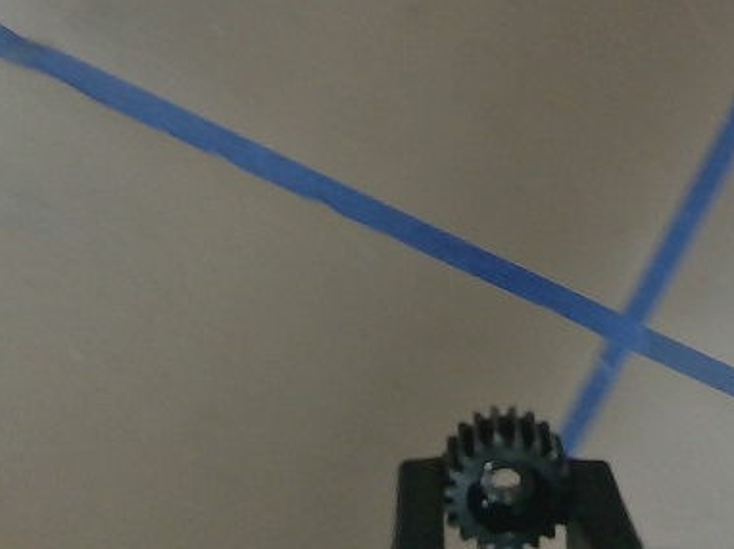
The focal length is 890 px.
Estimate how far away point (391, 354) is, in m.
0.316
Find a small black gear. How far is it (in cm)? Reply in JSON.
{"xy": [504, 459], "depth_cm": 14.9}
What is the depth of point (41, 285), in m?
0.300
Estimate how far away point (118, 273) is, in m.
0.302
